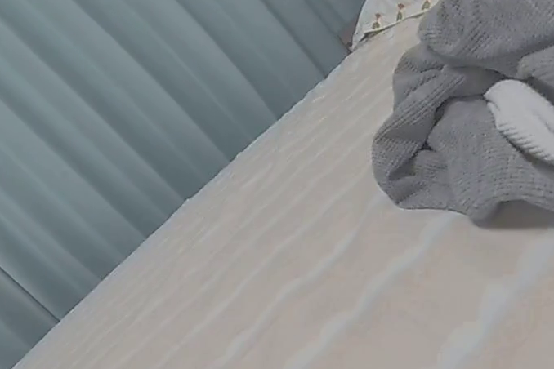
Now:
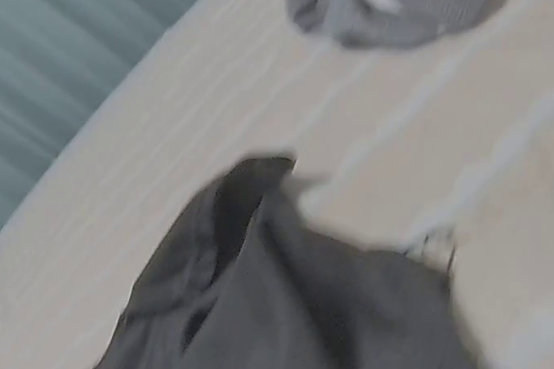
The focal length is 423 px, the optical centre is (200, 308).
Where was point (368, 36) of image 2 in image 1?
[542, 207]
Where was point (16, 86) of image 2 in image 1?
[23, 244]
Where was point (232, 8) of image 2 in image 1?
[267, 177]
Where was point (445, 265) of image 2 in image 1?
out of view
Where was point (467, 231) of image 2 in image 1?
out of view
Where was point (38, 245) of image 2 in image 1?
out of view
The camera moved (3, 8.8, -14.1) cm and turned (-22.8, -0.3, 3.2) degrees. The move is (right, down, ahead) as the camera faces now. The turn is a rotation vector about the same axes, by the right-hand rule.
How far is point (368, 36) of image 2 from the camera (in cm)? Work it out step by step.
Match in image 1: (542, 207)
Lens distortion: too large to triangulate
Estimated depth: about 25.9 cm
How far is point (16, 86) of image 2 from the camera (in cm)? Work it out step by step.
Match in image 1: (23, 244)
Lens distortion: too large to triangulate
Estimated depth: about 129.7 cm
